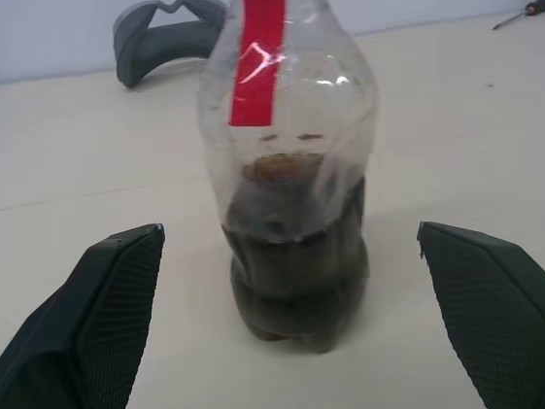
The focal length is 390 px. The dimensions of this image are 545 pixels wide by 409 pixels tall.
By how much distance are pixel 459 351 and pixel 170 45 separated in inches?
18.63

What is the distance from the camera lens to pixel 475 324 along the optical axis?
0.253 feet

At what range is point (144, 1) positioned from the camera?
49.8 centimetres

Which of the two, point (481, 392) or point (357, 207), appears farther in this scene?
point (357, 207)

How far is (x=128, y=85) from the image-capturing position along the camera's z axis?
0.480 metres

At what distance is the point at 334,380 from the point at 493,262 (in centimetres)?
10.4

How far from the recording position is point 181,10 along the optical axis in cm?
50.8

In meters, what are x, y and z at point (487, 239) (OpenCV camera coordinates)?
(0.046, 0.007, 0.082)

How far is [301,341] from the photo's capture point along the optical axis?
0.173 metres

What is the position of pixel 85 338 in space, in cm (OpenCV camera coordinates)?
(-2.9, 2.1, 5.9)

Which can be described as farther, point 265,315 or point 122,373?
point 265,315

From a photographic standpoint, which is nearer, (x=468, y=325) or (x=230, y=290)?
(x=468, y=325)

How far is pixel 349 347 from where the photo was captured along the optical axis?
0.551ft

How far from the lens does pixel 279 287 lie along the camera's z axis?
14.6 centimetres

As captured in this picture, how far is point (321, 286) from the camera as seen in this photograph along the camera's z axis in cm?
14.8

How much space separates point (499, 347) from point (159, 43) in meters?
0.487

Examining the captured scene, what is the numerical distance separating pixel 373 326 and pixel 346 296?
0.097ft
